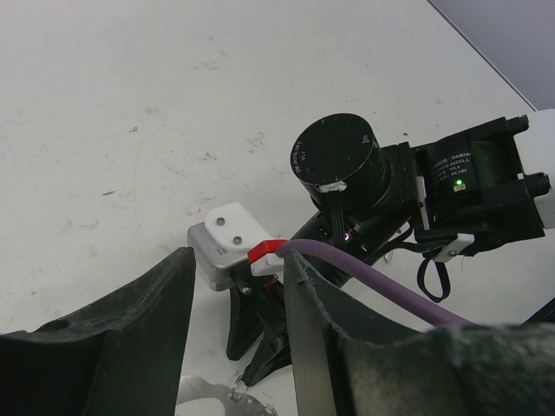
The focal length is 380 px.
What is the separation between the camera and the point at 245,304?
31.1cm

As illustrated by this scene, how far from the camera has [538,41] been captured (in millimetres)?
715

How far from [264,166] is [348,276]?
0.220m

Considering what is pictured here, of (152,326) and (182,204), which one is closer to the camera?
(152,326)

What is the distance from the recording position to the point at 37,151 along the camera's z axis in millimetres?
399

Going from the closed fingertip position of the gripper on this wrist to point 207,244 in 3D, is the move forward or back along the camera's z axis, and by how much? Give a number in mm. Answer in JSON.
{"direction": "forward", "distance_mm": 81}

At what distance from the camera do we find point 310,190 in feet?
0.816

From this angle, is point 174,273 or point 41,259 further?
point 41,259

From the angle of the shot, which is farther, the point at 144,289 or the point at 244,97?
the point at 244,97

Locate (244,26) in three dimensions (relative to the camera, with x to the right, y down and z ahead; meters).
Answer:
(-0.054, -0.288, 0.594)

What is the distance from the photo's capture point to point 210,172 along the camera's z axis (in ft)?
1.469

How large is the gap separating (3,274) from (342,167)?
0.325 meters

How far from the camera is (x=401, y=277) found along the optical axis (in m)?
0.453

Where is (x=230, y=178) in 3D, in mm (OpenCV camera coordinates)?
(-58, -36, 452)

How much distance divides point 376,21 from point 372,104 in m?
0.218

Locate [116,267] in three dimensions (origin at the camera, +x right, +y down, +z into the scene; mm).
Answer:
(-162, 60, 365)

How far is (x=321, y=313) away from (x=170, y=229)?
341mm

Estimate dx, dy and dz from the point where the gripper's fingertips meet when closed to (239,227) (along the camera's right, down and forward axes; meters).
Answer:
(-0.009, -0.006, 0.090)

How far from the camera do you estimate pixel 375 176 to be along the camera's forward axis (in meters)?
0.241

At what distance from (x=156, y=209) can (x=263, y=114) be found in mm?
204

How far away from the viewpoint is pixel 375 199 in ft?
0.829

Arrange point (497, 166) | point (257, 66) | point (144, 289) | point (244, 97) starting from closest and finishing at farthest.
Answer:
1. point (144, 289)
2. point (497, 166)
3. point (244, 97)
4. point (257, 66)

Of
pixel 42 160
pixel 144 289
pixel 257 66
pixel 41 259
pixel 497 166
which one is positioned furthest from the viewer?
pixel 257 66

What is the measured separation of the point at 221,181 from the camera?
1.466ft

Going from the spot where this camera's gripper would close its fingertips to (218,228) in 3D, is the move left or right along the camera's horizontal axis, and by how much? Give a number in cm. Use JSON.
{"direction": "left", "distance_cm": 2.2}

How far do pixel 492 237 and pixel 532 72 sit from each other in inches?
25.78

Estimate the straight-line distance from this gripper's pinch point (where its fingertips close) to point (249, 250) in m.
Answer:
0.079
